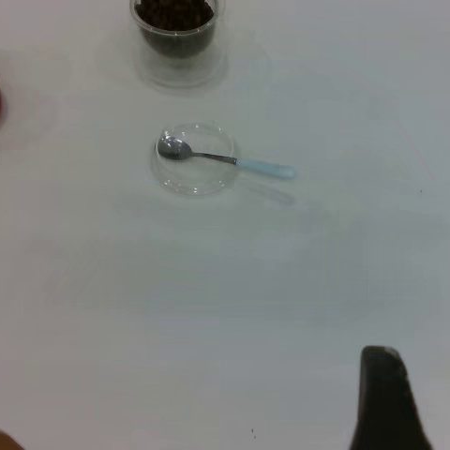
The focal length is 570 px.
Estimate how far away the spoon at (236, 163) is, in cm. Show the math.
Real span ~ 13.7 cm
Opposite edges: (157, 143), (292, 178)
Span in pixels = sqrt((292 - 157)**2 + (178 - 143)**2) = 139 px
Distance = focal length * real span / span in pixels = 570 * 13.7 / 139 = 56.2 cm
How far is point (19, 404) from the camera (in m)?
0.435
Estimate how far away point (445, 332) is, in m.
0.494
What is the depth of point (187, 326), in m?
0.477
